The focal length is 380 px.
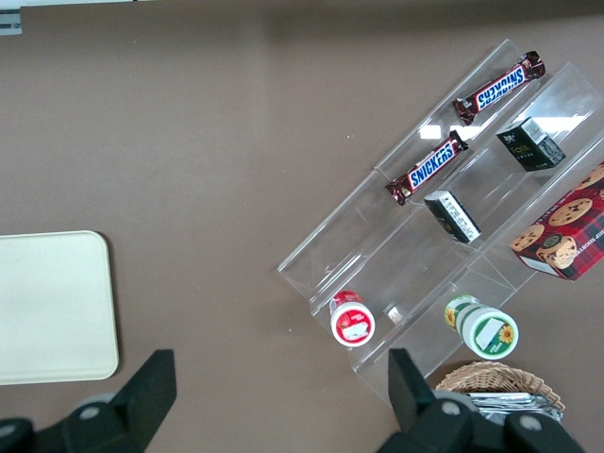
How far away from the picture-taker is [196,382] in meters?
0.626

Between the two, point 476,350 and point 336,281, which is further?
point 336,281

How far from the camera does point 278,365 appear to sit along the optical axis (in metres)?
0.625

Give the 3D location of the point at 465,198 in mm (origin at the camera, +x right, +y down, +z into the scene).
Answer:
(252, -40, 600)

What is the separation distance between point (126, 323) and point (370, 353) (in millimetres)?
396

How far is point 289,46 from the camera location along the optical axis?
588mm

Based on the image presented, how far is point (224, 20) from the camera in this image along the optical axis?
583 mm

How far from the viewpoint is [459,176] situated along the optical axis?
0.594 meters

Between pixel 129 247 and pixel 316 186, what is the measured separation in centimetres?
31.7

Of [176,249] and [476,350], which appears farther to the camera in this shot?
[176,249]

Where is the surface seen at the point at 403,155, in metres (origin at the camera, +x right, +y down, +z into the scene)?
(0.154, -0.110, 0.602)

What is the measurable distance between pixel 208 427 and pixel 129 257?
1.032ft

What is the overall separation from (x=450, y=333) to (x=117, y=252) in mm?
526

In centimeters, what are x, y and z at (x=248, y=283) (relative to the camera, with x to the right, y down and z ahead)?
(-9.7, 9.8, 61.4)

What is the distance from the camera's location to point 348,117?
60.0 cm

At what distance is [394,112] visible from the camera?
60.2cm

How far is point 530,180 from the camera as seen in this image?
57.9 centimetres

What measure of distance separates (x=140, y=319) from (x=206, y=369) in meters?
0.136

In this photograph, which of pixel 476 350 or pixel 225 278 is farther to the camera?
pixel 225 278

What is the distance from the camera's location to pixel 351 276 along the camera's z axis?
1.997 feet

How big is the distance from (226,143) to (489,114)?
16.20 inches
